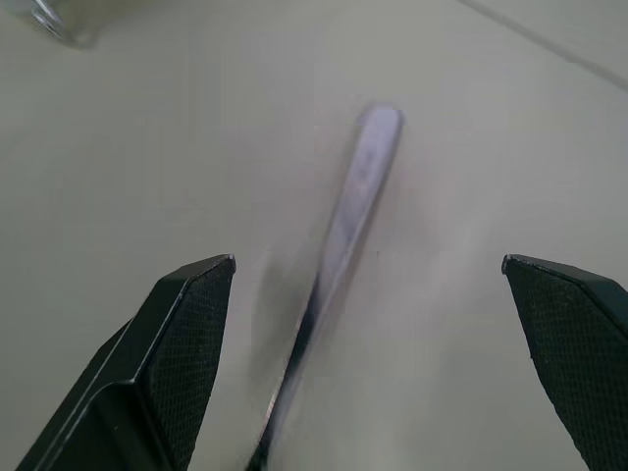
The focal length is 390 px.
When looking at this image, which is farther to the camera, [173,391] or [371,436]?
[371,436]

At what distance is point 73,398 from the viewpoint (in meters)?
0.054

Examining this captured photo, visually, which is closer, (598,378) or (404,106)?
(598,378)

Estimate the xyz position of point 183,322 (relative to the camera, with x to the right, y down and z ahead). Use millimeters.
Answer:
(-23, 16, 70)

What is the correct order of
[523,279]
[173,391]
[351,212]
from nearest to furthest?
[173,391] → [523,279] → [351,212]

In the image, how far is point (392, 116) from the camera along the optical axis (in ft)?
0.469

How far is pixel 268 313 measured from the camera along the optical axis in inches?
4.46

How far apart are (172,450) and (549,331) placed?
7.7cm

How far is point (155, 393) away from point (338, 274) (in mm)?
70

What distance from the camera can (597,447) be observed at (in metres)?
0.066

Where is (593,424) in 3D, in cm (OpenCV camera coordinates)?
(5.0, 3.3, 6.8)

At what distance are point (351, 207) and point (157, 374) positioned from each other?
0.085 meters

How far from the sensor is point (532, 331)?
0.089 metres

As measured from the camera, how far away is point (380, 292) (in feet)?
0.391

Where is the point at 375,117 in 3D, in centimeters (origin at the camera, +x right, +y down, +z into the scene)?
(2.4, -4.3, 14.2)

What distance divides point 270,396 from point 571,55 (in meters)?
0.183

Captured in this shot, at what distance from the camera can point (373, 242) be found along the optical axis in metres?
0.126

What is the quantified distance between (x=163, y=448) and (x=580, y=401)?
0.244ft

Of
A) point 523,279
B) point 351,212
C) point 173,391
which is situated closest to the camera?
point 173,391

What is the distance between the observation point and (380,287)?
0.394 ft

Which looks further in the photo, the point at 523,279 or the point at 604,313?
the point at 523,279

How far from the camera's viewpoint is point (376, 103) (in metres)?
0.144
